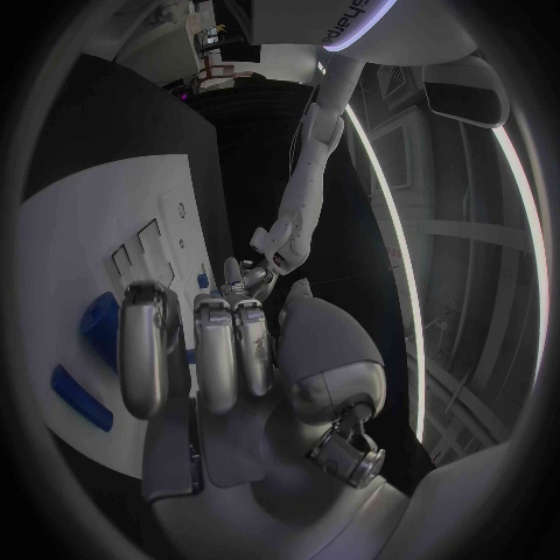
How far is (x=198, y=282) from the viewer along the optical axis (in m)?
0.290

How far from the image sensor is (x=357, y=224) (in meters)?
1.029

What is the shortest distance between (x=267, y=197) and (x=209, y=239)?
2.080 feet

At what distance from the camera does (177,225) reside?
0.224 m

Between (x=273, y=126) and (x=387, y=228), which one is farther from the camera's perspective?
(x=387, y=228)

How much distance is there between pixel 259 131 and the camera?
0.985 metres

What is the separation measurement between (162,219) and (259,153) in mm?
1015

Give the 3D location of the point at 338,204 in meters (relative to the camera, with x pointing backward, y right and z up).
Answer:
(-1.033, 0.450, 0.434)

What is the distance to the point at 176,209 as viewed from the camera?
0.222 meters

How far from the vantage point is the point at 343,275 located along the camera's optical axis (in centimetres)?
95.9

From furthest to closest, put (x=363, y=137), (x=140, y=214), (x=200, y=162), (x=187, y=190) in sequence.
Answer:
1. (x=363, y=137)
2. (x=200, y=162)
3. (x=187, y=190)
4. (x=140, y=214)

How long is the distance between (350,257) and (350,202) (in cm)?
35.6

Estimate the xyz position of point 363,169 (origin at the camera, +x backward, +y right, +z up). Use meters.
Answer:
(-2.186, 1.477, 1.499)

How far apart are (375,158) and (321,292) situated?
5.513ft

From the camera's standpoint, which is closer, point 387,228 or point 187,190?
point 187,190

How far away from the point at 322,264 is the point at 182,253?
0.849 metres

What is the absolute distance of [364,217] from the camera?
104.7cm

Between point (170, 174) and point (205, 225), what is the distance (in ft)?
0.633

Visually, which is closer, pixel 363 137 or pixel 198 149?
pixel 198 149

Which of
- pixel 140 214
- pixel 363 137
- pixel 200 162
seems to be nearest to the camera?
pixel 140 214

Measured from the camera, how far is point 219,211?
0.589 meters

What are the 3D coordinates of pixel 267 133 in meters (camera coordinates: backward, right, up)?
(-0.988, -0.065, 0.880)

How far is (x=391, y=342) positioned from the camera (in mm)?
937
